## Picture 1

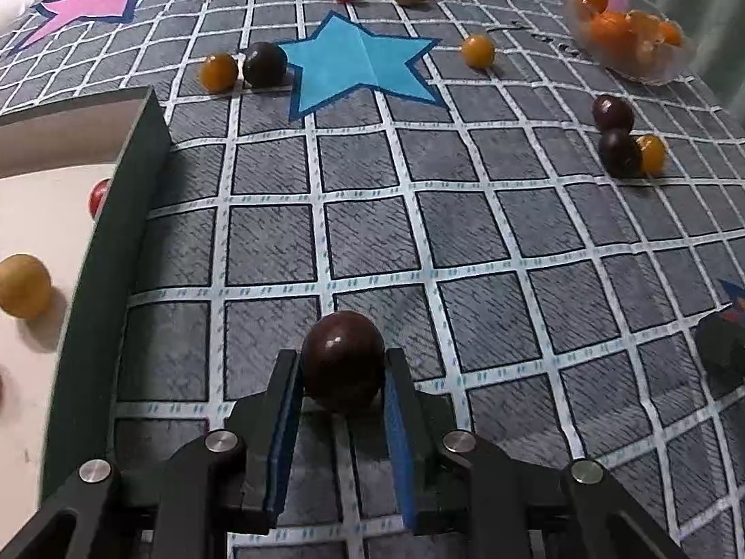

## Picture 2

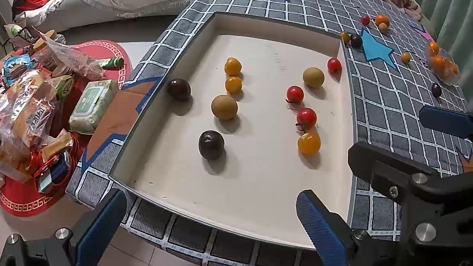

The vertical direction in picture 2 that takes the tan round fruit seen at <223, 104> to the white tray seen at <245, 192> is down.
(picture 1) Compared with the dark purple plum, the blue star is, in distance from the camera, farther.
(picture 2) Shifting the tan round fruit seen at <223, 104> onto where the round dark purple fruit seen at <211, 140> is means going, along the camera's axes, 1.3 centimeters left, 3.5 centimeters down and 1.9 centimeters back.
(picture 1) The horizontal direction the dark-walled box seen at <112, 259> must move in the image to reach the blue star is right.
